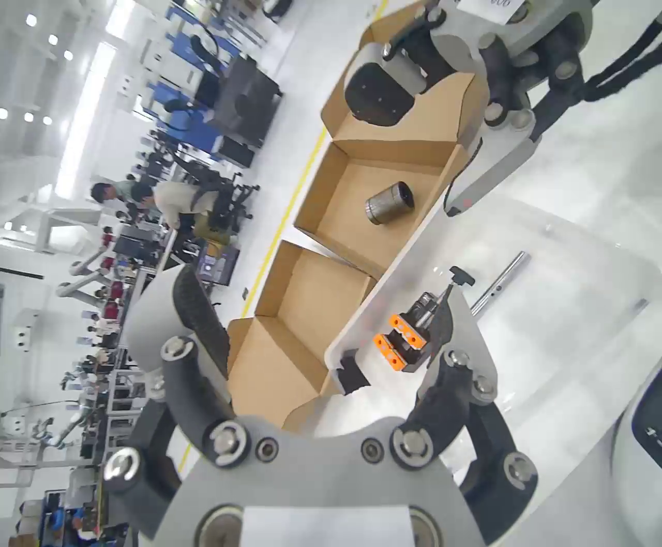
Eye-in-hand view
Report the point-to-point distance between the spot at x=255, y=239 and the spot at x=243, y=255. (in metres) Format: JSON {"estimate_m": 0.27}
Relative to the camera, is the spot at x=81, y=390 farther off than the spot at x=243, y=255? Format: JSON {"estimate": true}
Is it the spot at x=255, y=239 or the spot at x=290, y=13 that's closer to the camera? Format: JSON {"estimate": "spot at x=255, y=239"}
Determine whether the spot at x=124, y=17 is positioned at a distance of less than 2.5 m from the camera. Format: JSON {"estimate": false}
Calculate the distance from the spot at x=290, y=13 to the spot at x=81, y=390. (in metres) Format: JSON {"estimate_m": 7.38}
